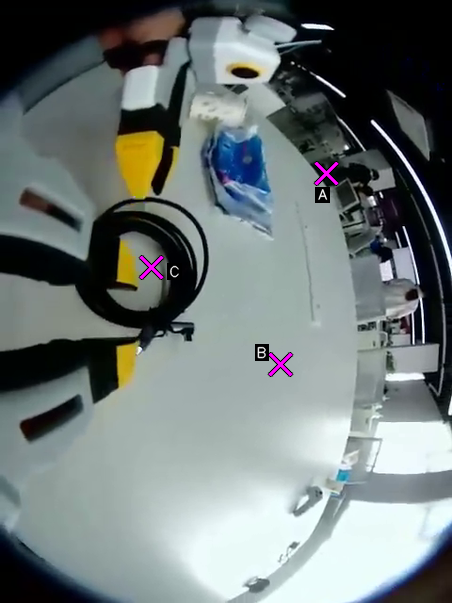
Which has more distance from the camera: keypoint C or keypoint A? keypoint A
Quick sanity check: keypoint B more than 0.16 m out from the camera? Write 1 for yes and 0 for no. 1
